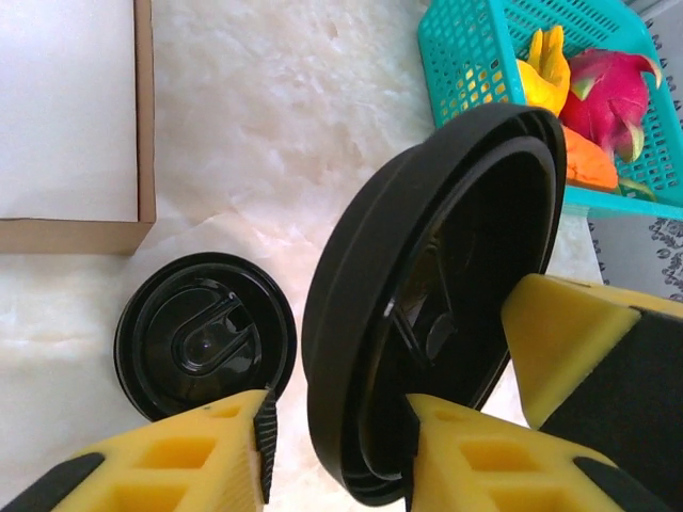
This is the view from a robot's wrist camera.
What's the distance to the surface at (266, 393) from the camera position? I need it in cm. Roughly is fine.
approx. 9 cm
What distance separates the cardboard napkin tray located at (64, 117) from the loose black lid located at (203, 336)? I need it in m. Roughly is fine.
approx. 0.13 m
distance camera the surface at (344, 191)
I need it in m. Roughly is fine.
approx. 0.32 m
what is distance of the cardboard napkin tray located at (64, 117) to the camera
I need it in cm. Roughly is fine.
approx. 20 cm
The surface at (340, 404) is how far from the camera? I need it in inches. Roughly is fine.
approx. 3 in
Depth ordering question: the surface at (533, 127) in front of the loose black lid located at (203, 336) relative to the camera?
yes
